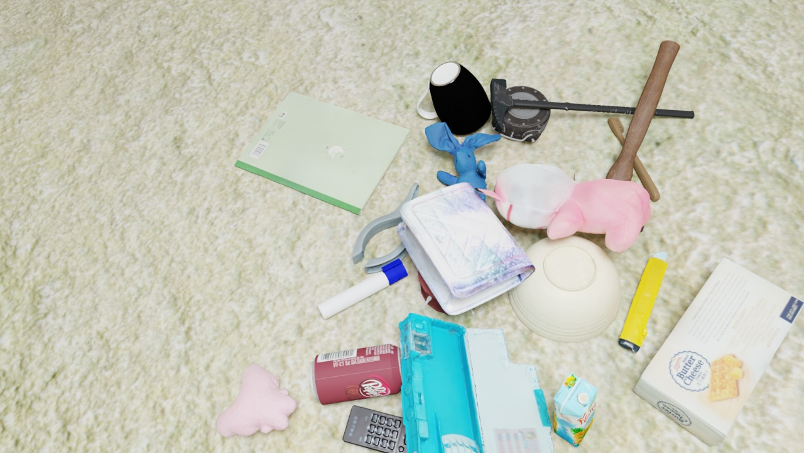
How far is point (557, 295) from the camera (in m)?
0.727
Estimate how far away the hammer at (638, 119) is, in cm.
86.4
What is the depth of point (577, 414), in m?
0.631
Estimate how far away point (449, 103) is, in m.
0.889
